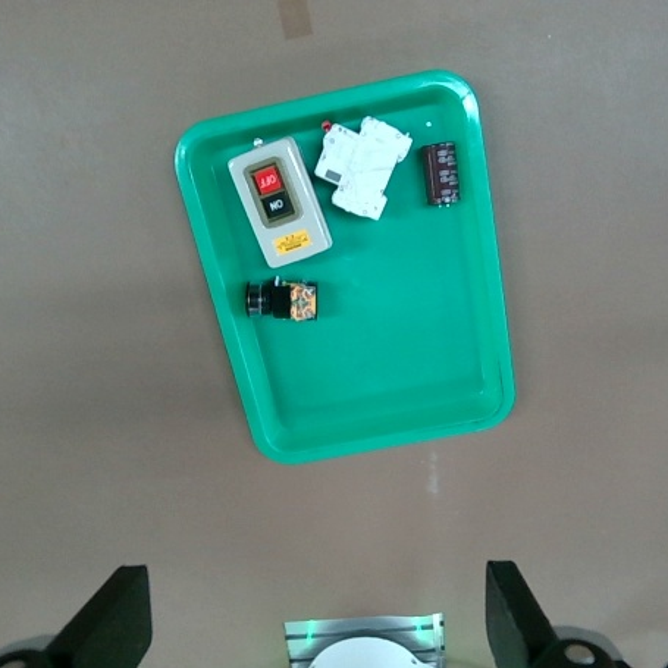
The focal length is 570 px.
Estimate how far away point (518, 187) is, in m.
0.52
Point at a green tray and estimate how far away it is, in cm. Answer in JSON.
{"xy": [403, 360], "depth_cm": 56.8}
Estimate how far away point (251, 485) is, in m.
0.61
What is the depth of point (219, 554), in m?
0.64
